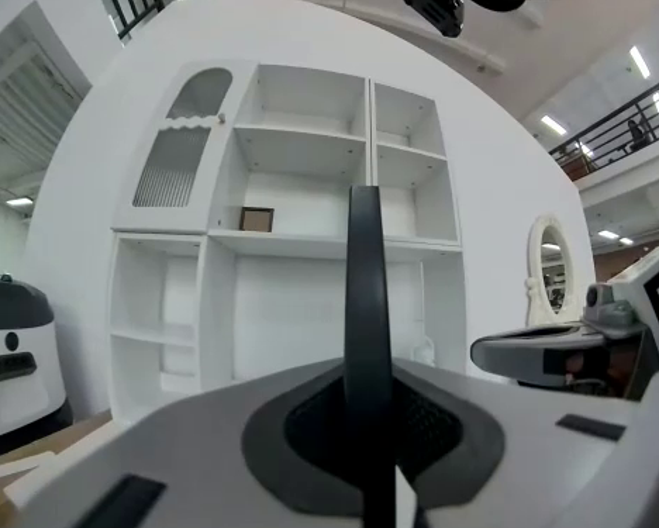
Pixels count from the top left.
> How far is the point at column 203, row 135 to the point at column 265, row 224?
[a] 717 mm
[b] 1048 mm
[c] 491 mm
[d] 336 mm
[d] 336 mm
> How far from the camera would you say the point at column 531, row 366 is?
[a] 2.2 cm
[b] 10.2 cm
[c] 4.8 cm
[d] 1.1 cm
[b] 10.2 cm
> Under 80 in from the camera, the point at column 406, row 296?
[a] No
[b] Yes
[b] Yes
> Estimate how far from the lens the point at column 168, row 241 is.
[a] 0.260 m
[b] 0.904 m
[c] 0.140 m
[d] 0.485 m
[d] 0.485 m
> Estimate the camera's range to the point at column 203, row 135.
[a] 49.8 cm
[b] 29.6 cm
[a] 49.8 cm
